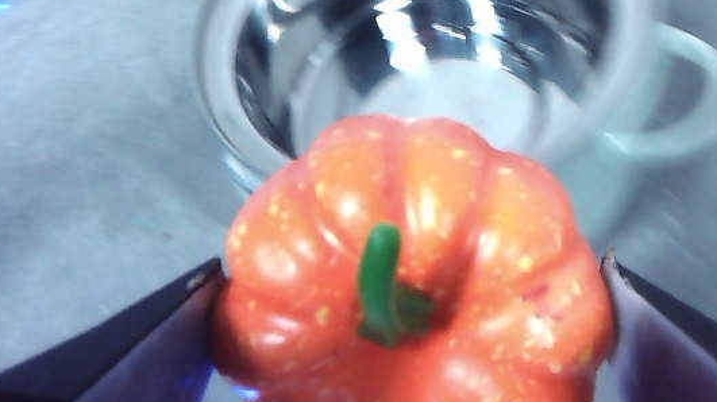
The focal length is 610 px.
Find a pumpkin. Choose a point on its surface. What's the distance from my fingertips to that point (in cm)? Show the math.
Where the fingertips would meet: at (411, 274), depth ≈ 13.4 cm
Pumpkin: at (415, 296), depth ≈ 9.9 cm
Forward = object depth - fingertip depth = 9.9 - 13.4 = -3.5 cm
Right of the fingertips ≈ 0.1 cm
Down from the fingertips ≈ -0.3 cm
Straight-line distance = √(forward² + right² + down²) = √((-3.5)² + 0.1² + (-0.3)²) = 3.5 cm
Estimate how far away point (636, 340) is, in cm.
9.9
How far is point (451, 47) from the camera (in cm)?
45.3
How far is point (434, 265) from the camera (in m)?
0.099
